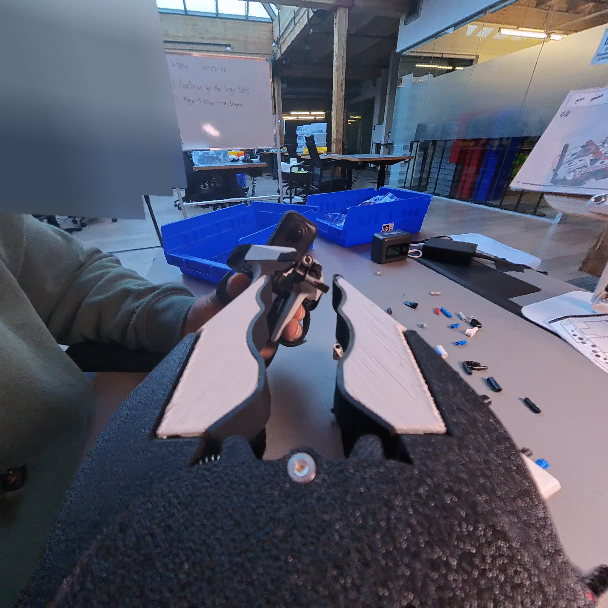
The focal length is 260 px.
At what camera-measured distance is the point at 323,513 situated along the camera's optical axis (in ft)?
0.15

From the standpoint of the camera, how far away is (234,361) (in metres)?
0.08

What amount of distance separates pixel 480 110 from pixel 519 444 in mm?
5272

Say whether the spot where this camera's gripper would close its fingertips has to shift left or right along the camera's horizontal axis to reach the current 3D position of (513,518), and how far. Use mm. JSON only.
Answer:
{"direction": "right", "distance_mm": 40}

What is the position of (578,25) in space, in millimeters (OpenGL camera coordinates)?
(3477, 3529, -3236)

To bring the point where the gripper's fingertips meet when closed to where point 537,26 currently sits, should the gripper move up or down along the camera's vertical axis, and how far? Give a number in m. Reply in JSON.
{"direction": "up", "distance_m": 3.779}

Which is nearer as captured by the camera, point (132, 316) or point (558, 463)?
point (558, 463)

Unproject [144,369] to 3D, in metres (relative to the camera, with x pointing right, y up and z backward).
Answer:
(-0.193, -0.079, -0.310)

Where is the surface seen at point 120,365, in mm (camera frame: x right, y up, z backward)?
(-223, -75, -311)

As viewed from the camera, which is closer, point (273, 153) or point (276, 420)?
point (276, 420)

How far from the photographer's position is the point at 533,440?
22.5cm

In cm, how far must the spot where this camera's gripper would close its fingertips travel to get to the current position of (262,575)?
12.7

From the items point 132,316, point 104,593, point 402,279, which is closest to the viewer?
point 104,593

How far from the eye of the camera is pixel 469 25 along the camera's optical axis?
389.5 cm

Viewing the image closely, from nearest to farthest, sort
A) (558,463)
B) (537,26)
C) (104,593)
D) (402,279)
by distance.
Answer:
(104,593) < (558,463) < (402,279) < (537,26)

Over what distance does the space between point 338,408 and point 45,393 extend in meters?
0.27

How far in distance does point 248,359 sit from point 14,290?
0.951 ft

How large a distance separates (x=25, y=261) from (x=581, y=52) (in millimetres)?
4916

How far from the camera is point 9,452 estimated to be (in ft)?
0.59

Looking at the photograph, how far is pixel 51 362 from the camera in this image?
0.24 m

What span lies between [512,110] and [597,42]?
0.82 m

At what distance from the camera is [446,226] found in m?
3.20

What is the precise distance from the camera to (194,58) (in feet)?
6.09

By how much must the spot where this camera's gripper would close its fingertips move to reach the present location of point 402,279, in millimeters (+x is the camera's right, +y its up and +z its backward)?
(194, 34, -348)

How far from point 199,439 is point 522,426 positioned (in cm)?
30.0

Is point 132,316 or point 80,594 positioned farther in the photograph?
point 132,316

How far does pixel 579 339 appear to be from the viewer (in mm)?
323
